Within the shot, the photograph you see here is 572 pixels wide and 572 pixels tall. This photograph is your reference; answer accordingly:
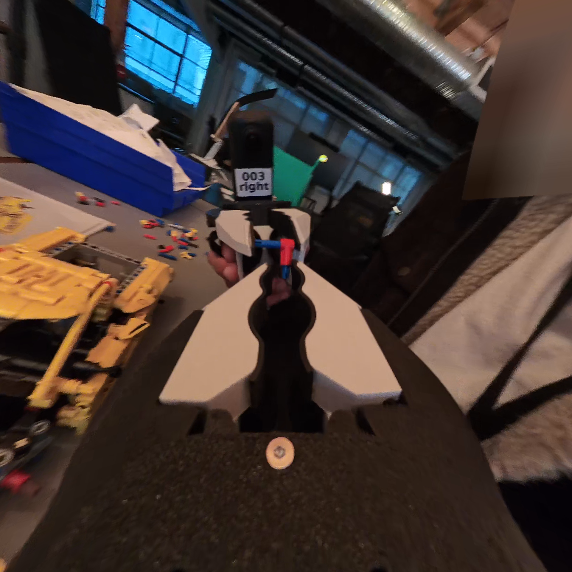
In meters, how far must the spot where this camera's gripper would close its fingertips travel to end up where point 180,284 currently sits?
0.225

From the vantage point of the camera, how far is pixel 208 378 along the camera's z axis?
69 millimetres

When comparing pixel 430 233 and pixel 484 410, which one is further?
pixel 430 233

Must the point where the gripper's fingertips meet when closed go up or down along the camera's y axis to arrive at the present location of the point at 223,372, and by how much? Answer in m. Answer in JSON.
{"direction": "down", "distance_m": 0.040}

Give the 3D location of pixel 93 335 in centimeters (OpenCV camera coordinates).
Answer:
(-13.9, 3.6, 17.4)

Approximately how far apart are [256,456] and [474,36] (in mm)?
4994

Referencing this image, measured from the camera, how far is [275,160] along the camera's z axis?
4.237 ft

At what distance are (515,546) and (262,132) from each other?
0.277m

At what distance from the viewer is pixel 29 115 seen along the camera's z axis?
1.273 feet

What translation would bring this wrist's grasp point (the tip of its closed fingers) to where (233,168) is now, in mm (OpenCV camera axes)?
(-54, -107, 95)

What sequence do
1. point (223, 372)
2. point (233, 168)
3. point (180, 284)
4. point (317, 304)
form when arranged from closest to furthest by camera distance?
point (223, 372) < point (317, 304) < point (233, 168) < point (180, 284)

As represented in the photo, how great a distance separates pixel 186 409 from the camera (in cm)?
6.1

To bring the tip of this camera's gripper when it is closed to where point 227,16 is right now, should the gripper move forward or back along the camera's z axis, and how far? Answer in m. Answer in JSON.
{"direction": "forward", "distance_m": 4.421}

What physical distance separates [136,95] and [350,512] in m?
5.847

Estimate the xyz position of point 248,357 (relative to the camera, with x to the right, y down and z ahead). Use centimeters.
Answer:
(-1.2, 2.2, 7.5)

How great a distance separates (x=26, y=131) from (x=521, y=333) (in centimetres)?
71.5

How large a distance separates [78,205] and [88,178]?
4.04 inches

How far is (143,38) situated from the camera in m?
4.751

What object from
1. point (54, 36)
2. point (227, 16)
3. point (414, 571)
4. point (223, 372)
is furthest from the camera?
point (227, 16)

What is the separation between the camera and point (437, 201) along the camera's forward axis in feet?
0.956

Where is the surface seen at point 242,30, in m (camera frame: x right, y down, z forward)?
(-0.844, -4.981, 4.673)

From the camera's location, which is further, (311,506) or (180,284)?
(180,284)

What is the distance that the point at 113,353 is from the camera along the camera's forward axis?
0.530 feet

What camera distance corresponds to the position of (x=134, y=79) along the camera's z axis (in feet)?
15.201

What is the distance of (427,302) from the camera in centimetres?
26.0

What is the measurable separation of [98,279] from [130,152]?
0.356 metres

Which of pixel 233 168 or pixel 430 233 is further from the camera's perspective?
pixel 430 233
